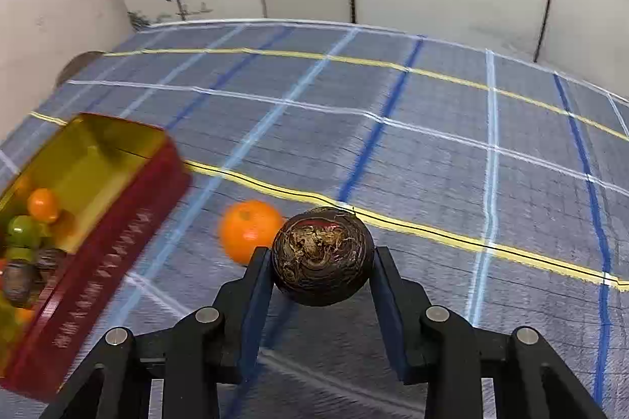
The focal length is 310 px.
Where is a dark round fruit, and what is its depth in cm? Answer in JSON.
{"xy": [321, 248], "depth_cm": 10.4}
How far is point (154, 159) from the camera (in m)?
0.195
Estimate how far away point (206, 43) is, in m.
0.469
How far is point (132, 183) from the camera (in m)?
0.179
